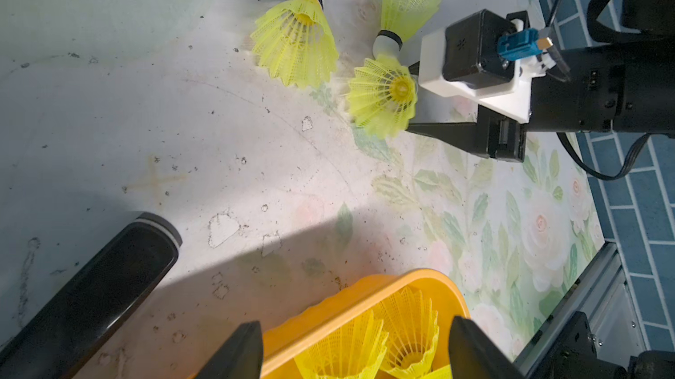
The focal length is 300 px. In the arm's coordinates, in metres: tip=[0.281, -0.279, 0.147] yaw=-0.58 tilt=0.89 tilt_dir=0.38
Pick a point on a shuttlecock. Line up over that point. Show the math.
Shuttlecock: pixel (295, 50)
Going straight down, the gripper lands at: (242, 272)
Offset right in the picture ≈ 0.023 m
Offset up in the picture ≈ 0.154 m
Picture right, in the arm's axes = (cos(yaw), sin(yaw)) = (cos(-0.58), sin(-0.58)) = (0.836, -0.548)
Picture up, in the arm's axes = (-sin(yaw), cos(yaw)) = (0.548, 0.836)
Move = offset right × picture right + offset up × picture up = 0.023 × (0.836, -0.548) + 0.154 × (0.548, 0.836) = (0.104, 0.116) m
Target = tip + move = (0.281, -0.279) + (0.104, 0.116) = (0.385, -0.163) m
Distance to move = √(0.104² + 0.116²) = 0.156 m
Already lined up (within 0.02 m)? 0.156 ≥ 0.02, so no
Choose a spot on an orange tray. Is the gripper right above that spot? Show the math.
Orange tray: pixel (449, 298)
Going straight down, the gripper lands at: (242, 272)
Offset right in the picture ≈ 0.134 m
Offset up in the picture ≈ -0.022 m
Picture right, in the arm's axes = (cos(yaw), sin(yaw)) = (cos(-0.58), sin(-0.58)) = (0.836, -0.548)
Picture up, in the arm's axes = (-sin(yaw), cos(yaw)) = (0.548, 0.836)
Move = offset right × picture right + offset up × picture up = 0.134 × (0.836, -0.548) + (-0.022) × (0.548, 0.836) = (0.100, -0.092) m
Target = tip + move = (0.281, -0.279) + (0.100, -0.092) = (0.381, -0.371) m
Distance to move = √(0.100² + (-0.092)²) = 0.136 m
Lined up (within 0.02 m)? 0.136 ≥ 0.02, so no
